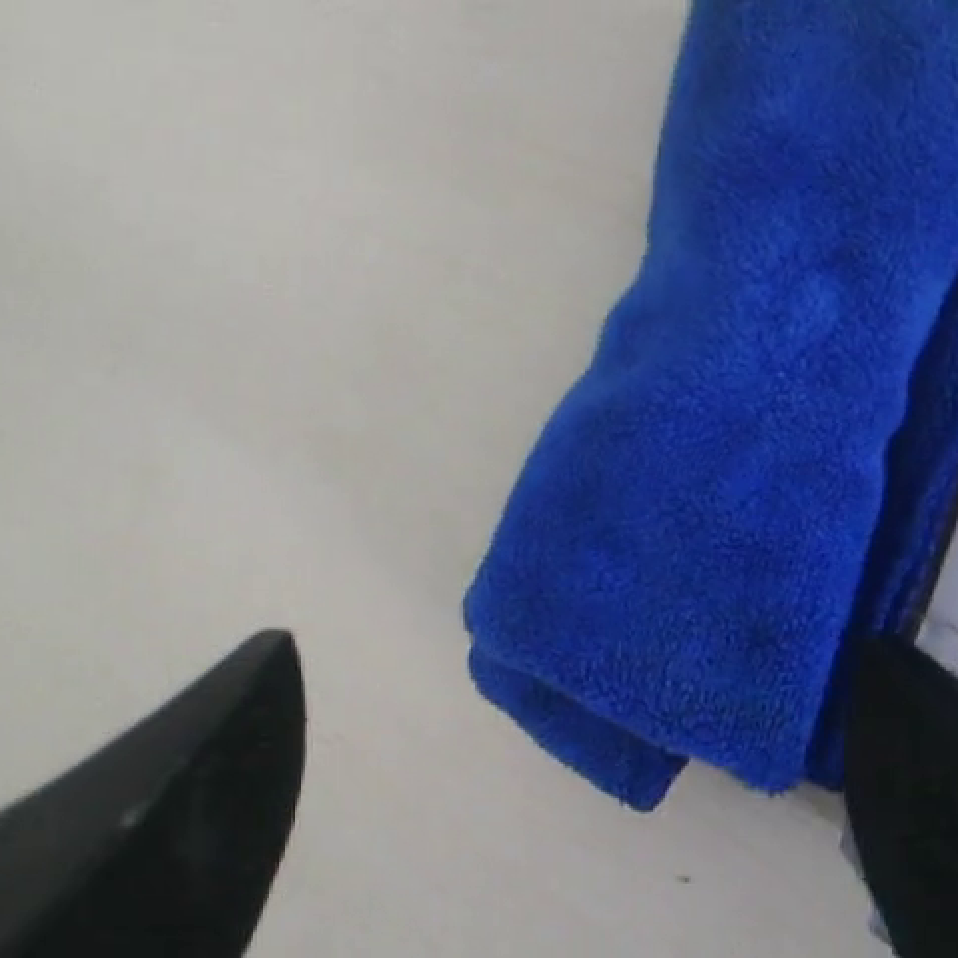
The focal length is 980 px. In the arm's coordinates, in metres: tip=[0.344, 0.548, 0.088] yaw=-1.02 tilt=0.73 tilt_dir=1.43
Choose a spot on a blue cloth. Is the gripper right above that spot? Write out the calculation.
Blue cloth: at (789, 382)
Spot straight below the gripper: (755, 655)
Error right in the image ≈ 0.007 m
Error up in the image ≈ 0.045 m
Image right, in the arm's axes = (cos(yaw), sin(yaw)) = (cos(-1.02), sin(-1.02)) = (0.523, -0.852)
Image up, in the arm's axes = (-sin(yaw), cos(yaw)) = (0.852, 0.523)
Move = error right × image right + error up × image up = 0.007 × (0.523, -0.852) + 0.045 × (0.852, 0.523) = (0.042, 0.018) m
New position = tip + move = (0.344, 0.548) + (0.042, 0.018) = (0.386, 0.566) m
Distance to move = √(0.042² + 0.018²) = 0.046 m
Lined up (within 0.02 m)? 0.046 ≥ 0.02, so no
